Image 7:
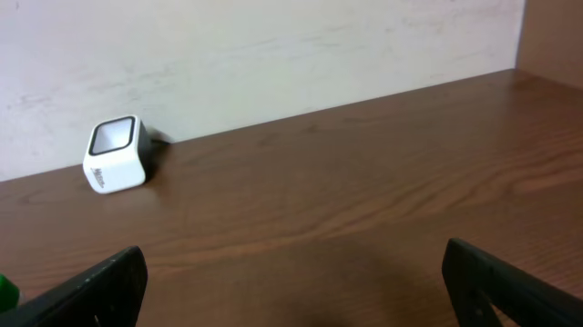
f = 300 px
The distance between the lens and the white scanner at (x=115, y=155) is 0.46 meters.
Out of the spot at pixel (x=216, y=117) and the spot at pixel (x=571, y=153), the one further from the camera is the spot at pixel (x=216, y=117).
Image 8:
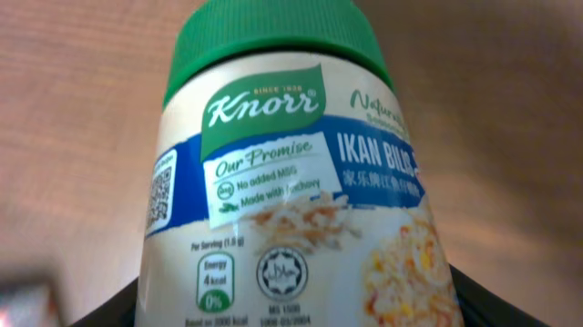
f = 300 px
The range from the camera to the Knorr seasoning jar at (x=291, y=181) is 0.06 meters.
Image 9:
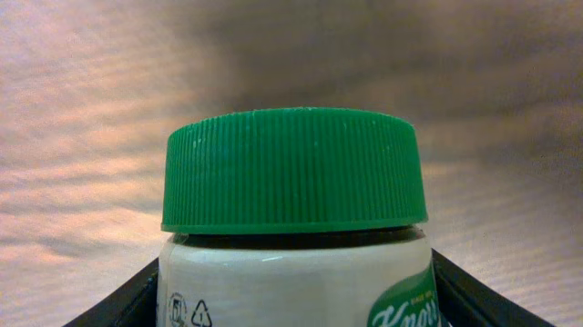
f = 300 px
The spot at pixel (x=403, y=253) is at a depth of 0.06 meters.
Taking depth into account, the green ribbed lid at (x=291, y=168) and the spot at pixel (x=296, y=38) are 0.11 meters apart.
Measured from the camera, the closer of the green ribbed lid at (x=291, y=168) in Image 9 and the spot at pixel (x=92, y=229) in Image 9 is the green ribbed lid at (x=291, y=168) in Image 9.
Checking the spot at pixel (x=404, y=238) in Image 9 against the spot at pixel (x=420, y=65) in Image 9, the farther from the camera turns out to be the spot at pixel (x=420, y=65) in Image 9.
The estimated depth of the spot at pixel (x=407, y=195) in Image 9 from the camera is 0.07 meters.
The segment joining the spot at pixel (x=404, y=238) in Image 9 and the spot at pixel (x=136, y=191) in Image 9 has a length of 0.13 meters.
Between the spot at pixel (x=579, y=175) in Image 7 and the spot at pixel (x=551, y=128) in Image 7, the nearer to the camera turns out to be the spot at pixel (x=579, y=175) in Image 7.
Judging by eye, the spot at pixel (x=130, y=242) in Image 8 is 0.17 meters from the camera.
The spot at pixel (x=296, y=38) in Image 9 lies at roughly 0.15 meters from the camera.
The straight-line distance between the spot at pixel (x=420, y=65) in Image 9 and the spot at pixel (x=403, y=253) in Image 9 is 0.11 meters.
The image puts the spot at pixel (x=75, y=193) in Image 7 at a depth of 0.51 meters.
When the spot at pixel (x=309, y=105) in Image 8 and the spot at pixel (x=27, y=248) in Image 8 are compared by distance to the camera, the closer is the spot at pixel (x=309, y=105) in Image 8.
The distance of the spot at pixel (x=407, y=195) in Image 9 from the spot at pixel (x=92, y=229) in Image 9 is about 0.15 meters.
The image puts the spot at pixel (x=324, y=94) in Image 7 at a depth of 0.59 meters.
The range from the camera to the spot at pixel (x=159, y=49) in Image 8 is 0.17 meters.
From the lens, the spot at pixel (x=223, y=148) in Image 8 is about 0.06 meters away.
